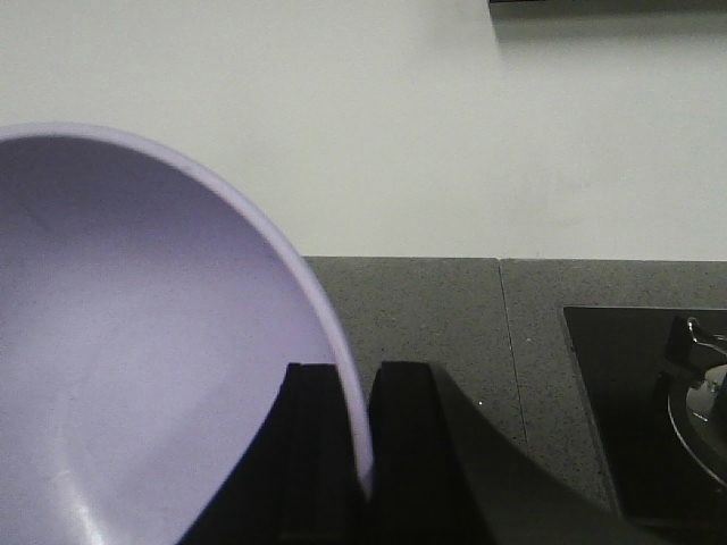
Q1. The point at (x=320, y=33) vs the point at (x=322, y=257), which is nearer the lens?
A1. the point at (x=320, y=33)

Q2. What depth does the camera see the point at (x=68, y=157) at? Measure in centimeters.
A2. 12.7 cm

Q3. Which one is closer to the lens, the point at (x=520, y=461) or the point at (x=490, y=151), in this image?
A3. the point at (x=520, y=461)

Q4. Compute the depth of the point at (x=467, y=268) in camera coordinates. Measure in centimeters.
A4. 70.7 cm

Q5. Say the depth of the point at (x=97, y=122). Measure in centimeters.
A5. 69.4 cm

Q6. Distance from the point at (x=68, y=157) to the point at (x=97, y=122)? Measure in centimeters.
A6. 64.0 cm

